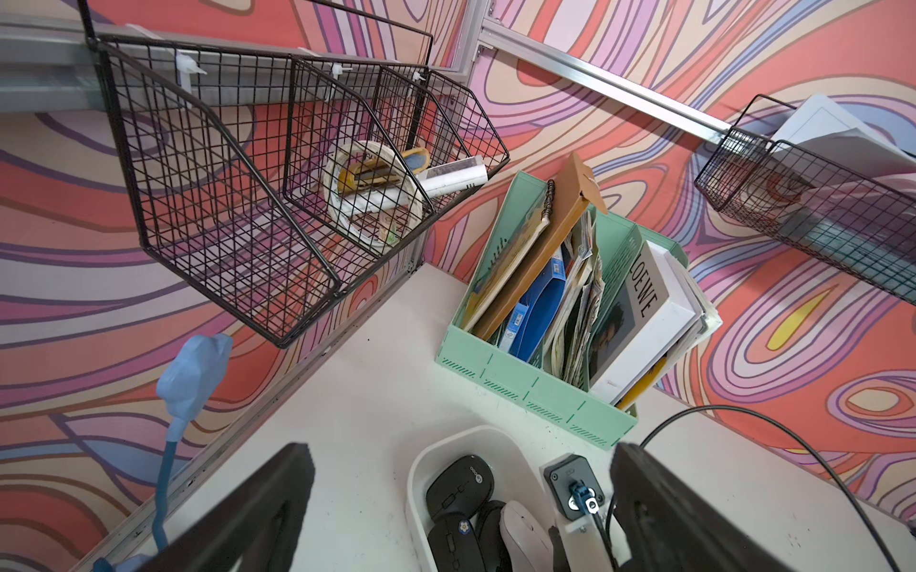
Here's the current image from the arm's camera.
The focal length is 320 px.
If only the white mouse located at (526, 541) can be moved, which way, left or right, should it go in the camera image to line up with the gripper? left
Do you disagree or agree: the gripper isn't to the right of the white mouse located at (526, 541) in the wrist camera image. agree
